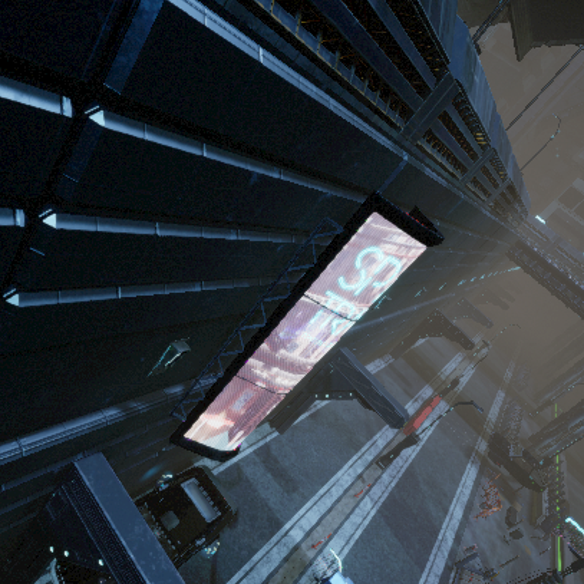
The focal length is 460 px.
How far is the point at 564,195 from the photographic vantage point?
71.7 m

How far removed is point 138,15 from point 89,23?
1.28 ft

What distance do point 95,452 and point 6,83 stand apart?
7001 millimetres

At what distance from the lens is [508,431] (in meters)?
37.9

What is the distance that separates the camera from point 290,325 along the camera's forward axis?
11.6 meters

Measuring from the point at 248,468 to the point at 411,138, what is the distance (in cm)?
1330

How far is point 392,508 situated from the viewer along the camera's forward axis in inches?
831

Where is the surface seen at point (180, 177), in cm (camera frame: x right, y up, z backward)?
(-108, 108, -430)

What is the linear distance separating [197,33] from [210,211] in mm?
2002

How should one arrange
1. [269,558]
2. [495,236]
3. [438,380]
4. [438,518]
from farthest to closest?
[438,380], [495,236], [438,518], [269,558]

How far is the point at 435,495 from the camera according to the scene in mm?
24371

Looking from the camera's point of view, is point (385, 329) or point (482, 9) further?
point (385, 329)

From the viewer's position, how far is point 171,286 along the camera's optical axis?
18.9ft

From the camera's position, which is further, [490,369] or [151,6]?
[490,369]

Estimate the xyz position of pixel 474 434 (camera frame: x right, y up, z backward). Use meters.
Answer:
(12.96, -10.38, -34.32)

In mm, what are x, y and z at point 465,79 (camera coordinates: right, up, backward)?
(3172, 3934, -9090)

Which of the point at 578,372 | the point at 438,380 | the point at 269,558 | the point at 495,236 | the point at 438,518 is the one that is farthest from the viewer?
the point at 578,372

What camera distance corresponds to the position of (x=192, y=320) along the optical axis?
682cm

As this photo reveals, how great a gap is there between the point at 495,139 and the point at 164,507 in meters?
13.6

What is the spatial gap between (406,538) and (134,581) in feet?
53.3

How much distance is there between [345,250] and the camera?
31.1ft

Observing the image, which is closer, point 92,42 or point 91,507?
point 92,42

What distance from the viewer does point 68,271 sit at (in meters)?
4.11
